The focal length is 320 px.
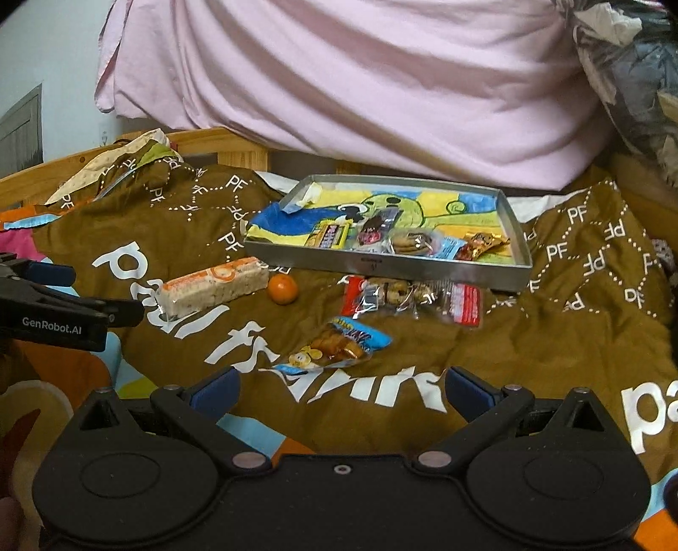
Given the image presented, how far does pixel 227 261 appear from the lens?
41.1 centimetres

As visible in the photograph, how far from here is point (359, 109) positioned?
47.9cm

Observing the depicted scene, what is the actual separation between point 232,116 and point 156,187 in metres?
0.222

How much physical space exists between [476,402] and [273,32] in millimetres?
665

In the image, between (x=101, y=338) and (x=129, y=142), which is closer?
(x=101, y=338)

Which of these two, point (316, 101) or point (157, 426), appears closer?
point (157, 426)

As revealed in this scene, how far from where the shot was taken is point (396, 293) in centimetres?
32.7

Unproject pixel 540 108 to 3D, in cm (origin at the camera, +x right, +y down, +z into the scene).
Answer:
(39.1, -36.6, 46.0)

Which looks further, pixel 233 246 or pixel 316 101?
pixel 316 101

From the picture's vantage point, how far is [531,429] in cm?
7.6

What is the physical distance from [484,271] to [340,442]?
0.241 meters

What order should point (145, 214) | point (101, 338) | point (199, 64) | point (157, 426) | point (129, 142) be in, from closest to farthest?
point (157, 426)
point (101, 338)
point (145, 214)
point (199, 64)
point (129, 142)

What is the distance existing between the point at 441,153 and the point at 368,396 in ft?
1.476

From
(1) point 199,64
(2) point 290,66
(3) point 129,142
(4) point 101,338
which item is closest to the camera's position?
(4) point 101,338

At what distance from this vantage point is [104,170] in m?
0.431

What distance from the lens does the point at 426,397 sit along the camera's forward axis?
196 mm

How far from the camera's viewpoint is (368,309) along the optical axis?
330 millimetres

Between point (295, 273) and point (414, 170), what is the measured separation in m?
0.305

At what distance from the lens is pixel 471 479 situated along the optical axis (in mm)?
48

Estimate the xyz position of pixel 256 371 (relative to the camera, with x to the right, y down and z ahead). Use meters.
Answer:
(-0.067, 0.060, 0.233)

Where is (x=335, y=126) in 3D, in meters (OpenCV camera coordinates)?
(-0.013, -0.302, 0.519)

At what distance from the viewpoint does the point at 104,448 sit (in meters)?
0.048

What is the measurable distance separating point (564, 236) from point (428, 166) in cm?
26.5
